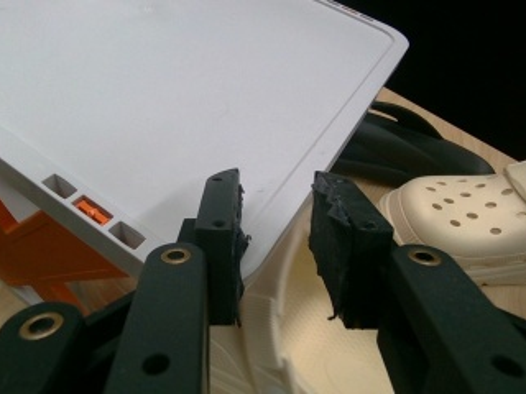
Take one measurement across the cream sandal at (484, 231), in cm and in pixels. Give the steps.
Actual span ≈ 9.8 cm
Endpoints: (484, 176), (484, 283)
Span in the image = 283 - 176 = 107 px
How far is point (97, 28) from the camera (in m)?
0.17
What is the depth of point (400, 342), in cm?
7.2
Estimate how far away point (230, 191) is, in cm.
9.0
